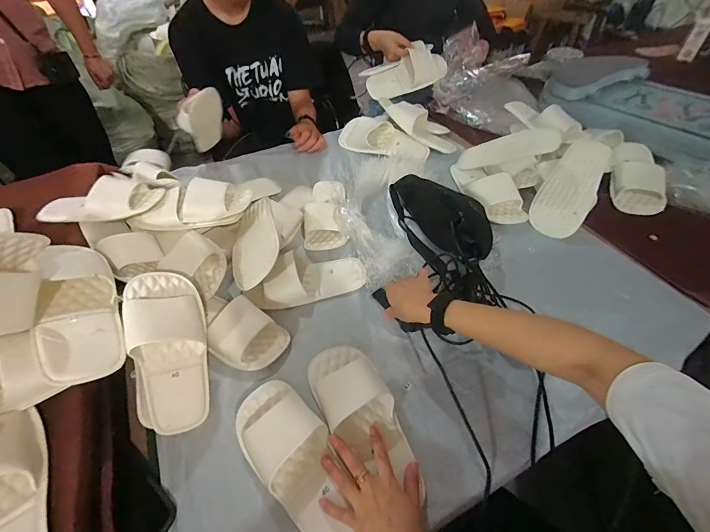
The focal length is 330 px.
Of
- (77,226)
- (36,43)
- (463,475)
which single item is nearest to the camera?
(463,475)

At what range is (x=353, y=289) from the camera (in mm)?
635

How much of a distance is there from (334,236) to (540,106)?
951 millimetres

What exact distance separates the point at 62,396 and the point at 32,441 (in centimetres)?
5.7

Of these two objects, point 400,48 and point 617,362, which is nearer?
point 617,362

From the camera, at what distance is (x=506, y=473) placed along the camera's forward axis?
1.459ft

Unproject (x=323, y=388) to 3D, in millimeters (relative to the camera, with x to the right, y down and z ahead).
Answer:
(-49, 186, 508)

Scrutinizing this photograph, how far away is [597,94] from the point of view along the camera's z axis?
982mm

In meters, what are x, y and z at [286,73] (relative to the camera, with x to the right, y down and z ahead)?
(-0.251, -0.709, 1.226)

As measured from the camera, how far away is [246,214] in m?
0.75

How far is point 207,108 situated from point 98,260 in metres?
0.46

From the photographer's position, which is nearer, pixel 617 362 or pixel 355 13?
pixel 617 362

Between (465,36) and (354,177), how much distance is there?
608 mm

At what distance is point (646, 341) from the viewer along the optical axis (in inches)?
22.97

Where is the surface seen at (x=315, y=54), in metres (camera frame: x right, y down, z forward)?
(-0.151, -0.810, 1.274)

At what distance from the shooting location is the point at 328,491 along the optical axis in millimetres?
423

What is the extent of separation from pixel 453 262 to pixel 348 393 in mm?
310

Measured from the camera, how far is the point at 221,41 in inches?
42.61

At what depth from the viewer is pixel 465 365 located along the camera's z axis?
535mm

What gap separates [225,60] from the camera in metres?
1.11

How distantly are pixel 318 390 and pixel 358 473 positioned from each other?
0.13 m

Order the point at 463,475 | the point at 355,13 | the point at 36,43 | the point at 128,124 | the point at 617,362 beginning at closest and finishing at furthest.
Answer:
1. the point at 617,362
2. the point at 463,475
3. the point at 36,43
4. the point at 355,13
5. the point at 128,124

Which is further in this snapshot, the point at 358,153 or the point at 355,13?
the point at 355,13
